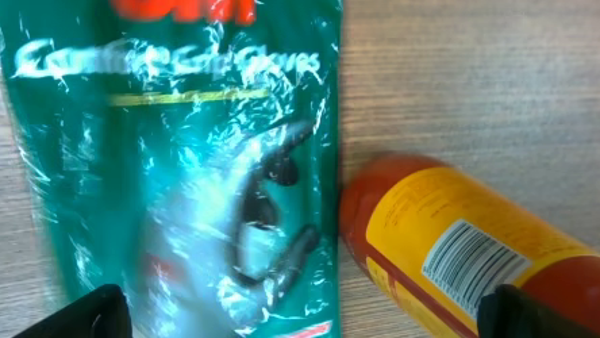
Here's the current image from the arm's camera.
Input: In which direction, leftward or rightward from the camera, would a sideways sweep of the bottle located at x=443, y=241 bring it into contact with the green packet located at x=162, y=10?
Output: leftward
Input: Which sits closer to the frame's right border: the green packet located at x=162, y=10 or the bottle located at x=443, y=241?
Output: the bottle
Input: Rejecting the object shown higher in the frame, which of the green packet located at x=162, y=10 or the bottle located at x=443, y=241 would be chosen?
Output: the bottle
